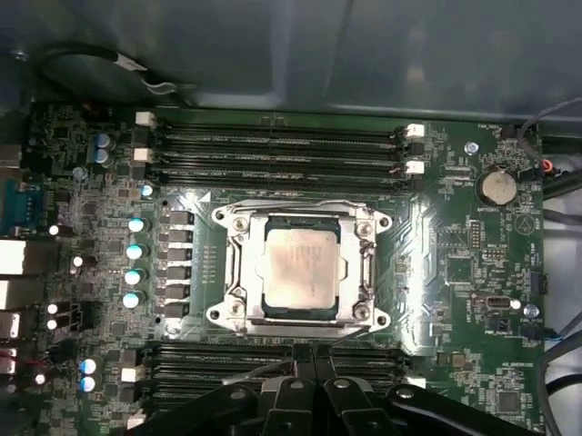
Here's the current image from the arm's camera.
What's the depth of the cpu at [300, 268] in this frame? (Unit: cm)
19.8
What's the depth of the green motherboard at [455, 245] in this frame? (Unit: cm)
20.9
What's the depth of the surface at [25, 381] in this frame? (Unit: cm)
19.4
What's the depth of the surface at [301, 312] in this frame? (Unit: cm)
20.1
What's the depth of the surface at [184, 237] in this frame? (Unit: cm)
19.9
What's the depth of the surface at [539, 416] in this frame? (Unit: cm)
20.3
